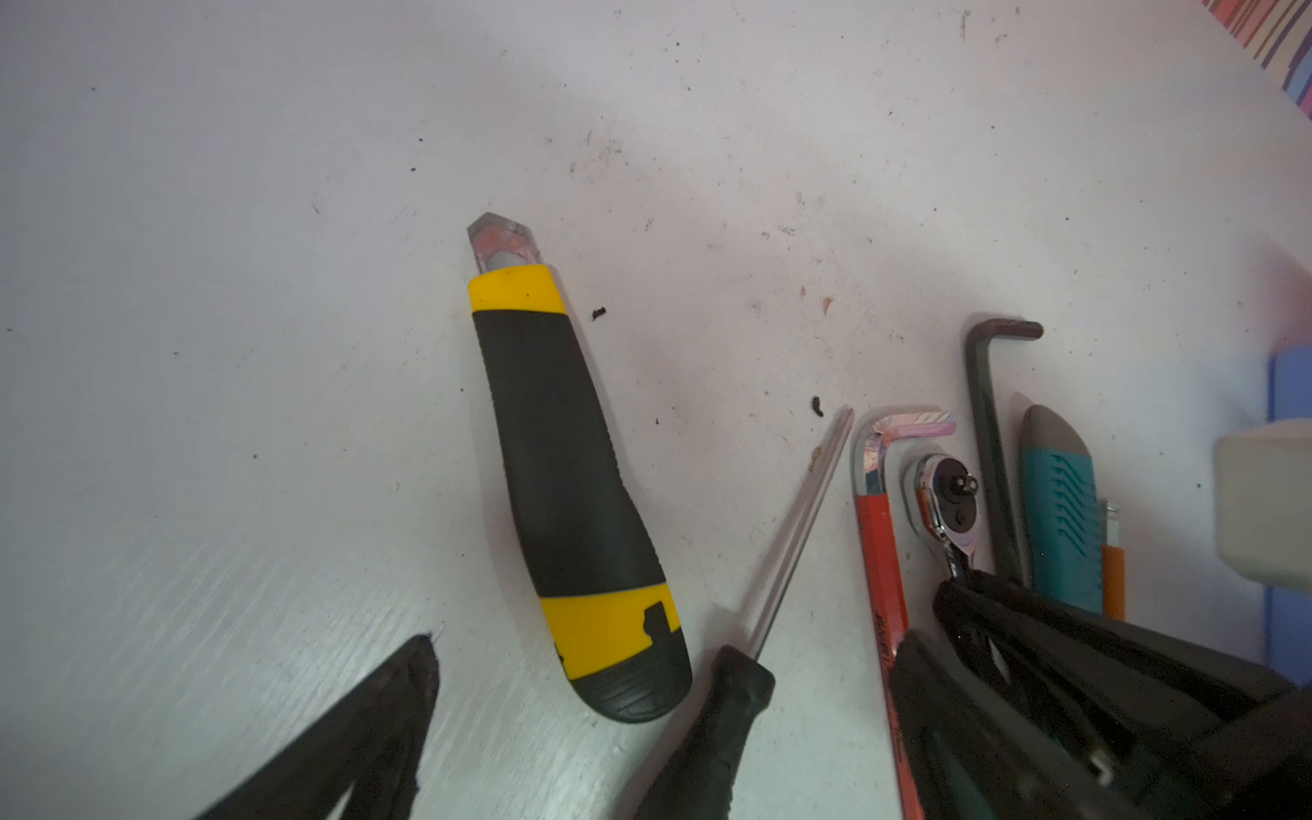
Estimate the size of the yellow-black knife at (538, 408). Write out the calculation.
Actual span ≈ 16.1 cm
Endpoints: (473, 223), (648, 721)
Span in pixels = √((648 − 473)² + (721 − 223)²) = 528 px
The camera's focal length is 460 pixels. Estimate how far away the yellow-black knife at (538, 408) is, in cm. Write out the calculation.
Distance = focal length × actual span ÷ span in pixels = 460 × 16.1 ÷ 528 = 14.0 cm
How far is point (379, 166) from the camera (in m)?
0.160
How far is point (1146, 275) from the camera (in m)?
0.269
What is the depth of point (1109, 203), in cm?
27.1
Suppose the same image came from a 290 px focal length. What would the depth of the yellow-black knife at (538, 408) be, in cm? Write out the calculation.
Distance = focal length × actual span ÷ span in pixels = 290 × 16.1 ÷ 528 = 8.8 cm
